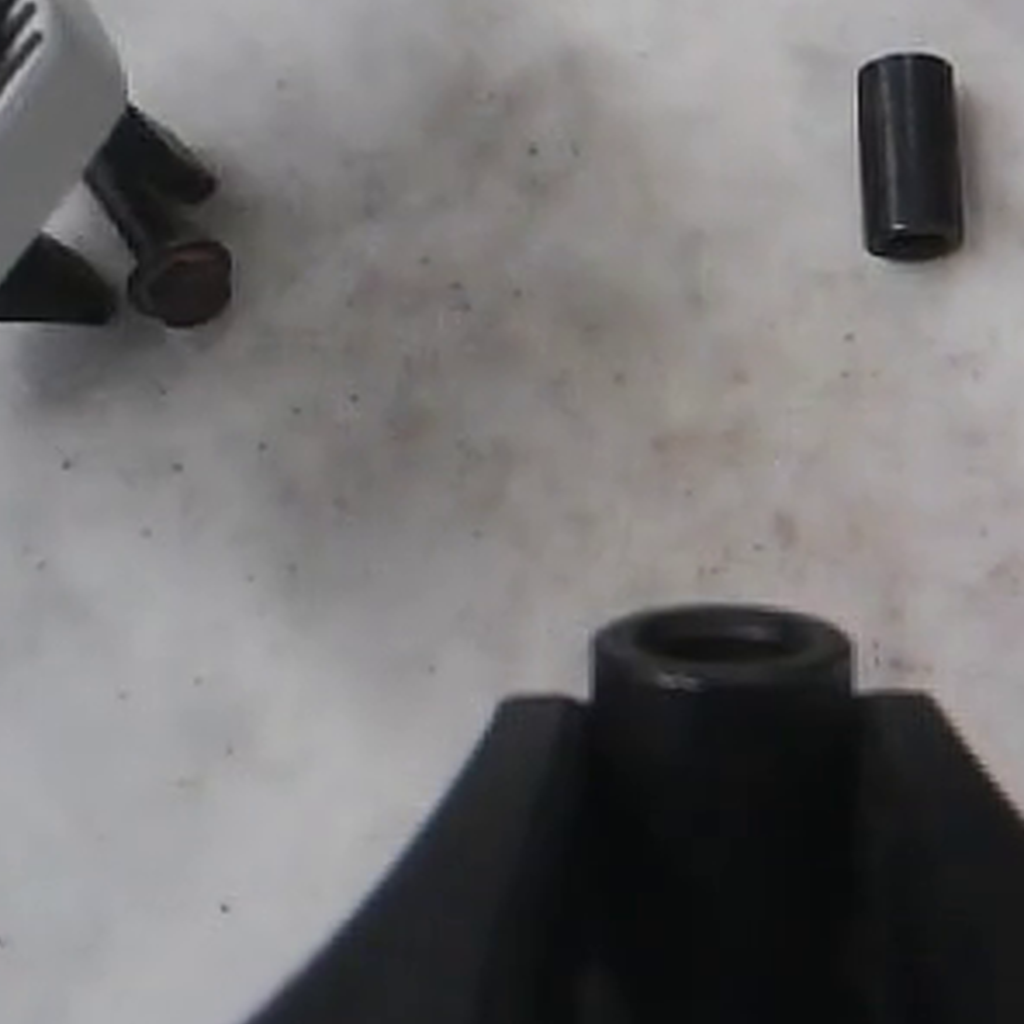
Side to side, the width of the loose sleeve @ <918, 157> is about 1.8 cm.
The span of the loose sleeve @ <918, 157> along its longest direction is 3.7 cm.
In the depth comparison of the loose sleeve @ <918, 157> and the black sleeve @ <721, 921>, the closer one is the black sleeve.
